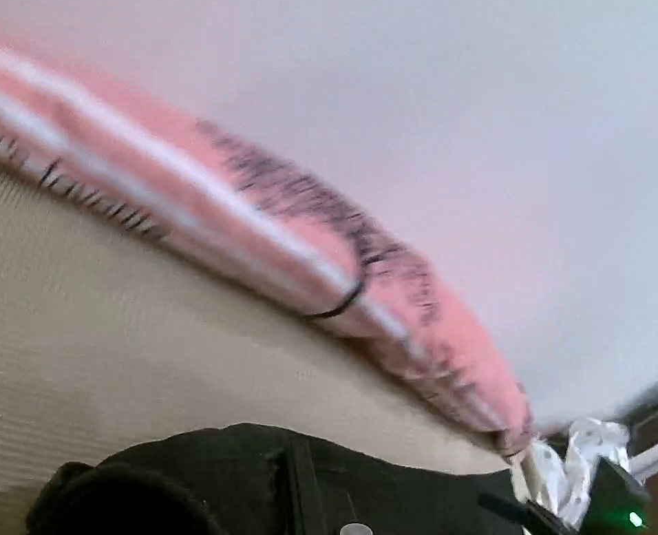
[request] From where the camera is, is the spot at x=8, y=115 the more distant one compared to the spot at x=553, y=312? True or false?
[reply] false
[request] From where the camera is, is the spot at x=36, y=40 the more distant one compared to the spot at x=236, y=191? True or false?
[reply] true
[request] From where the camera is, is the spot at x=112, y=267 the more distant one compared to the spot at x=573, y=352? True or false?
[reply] false
